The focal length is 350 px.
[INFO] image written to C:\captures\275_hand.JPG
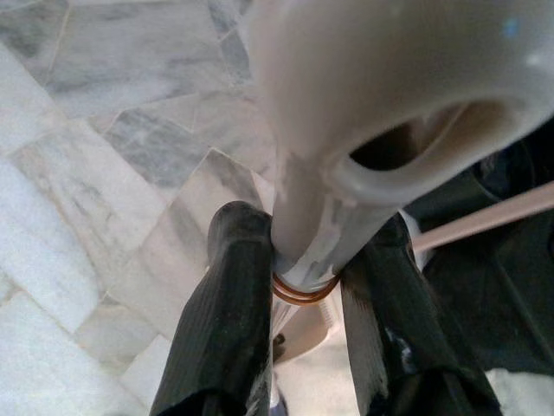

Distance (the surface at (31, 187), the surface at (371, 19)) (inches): 32.7
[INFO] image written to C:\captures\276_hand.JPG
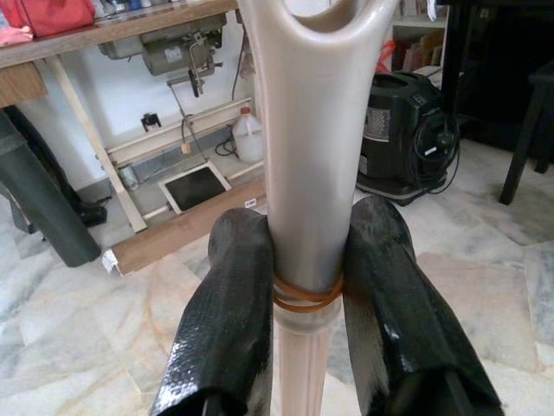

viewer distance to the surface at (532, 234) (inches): 43.0
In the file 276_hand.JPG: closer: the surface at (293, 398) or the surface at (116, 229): surface at (293, 398)
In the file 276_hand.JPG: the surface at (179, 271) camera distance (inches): 46.8
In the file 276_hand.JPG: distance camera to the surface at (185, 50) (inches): 52.9
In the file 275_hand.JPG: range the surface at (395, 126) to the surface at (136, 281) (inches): 29.3
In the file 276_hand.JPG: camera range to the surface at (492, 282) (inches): 38.8
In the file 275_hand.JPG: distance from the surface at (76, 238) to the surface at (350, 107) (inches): 30.4
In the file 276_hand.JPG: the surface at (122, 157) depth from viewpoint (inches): 58.1
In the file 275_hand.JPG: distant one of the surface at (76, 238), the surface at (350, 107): surface at (76, 238)
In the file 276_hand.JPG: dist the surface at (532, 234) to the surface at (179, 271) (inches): 44.7
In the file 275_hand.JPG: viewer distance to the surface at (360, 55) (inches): 2.8
